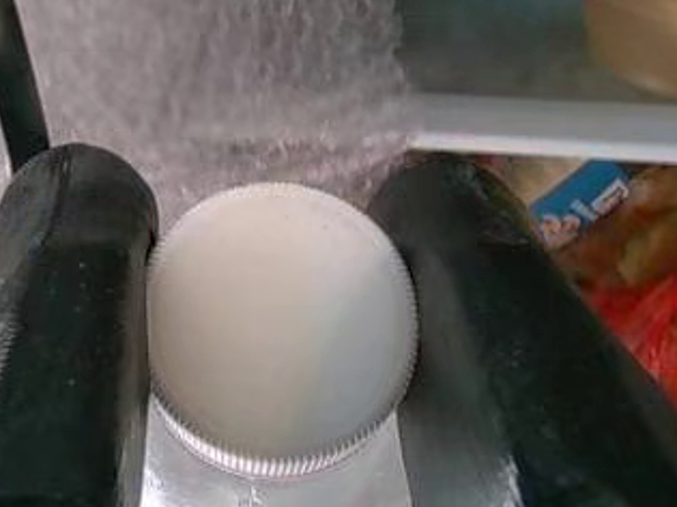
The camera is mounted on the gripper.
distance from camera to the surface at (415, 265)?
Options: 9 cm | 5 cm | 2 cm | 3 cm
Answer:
9 cm
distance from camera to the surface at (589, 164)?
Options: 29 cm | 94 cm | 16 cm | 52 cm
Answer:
52 cm
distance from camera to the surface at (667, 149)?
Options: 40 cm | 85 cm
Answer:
40 cm
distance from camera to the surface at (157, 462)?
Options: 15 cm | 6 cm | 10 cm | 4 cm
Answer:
10 cm
